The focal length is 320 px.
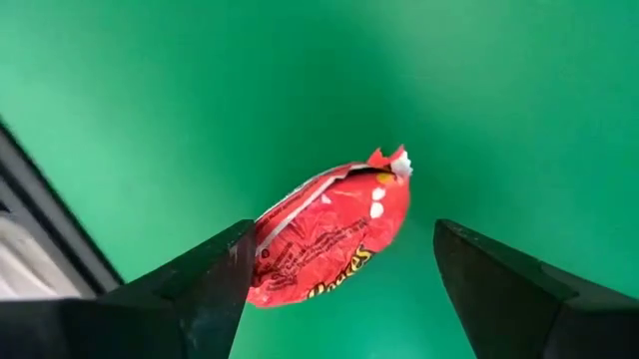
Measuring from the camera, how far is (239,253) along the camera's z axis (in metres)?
0.084

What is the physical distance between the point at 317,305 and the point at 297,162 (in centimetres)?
6.1

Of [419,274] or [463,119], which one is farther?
[419,274]

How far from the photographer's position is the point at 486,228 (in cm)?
11.6

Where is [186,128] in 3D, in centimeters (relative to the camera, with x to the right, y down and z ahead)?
(-4.5, -1.7, 11.2)

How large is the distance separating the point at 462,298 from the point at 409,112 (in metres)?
0.058

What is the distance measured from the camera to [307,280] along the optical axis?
0.106 m

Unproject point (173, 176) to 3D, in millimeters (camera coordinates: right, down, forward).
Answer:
(-53, -1, 118)

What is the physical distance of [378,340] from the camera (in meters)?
0.136

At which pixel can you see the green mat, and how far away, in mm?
(200, 90), 107 mm

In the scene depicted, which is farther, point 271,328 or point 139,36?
point 271,328

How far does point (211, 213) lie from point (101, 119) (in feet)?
0.165

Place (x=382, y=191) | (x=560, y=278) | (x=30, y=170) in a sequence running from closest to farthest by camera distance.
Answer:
(x=560, y=278), (x=382, y=191), (x=30, y=170)

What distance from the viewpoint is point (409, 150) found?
108 mm

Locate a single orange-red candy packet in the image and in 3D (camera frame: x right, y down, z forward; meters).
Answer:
(329, 239), at (0.004, 0.019, 0.102)

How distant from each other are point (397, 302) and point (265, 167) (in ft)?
0.246

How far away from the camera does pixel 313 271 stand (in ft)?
0.345

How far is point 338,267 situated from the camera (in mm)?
106

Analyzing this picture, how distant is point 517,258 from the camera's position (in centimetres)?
7.4
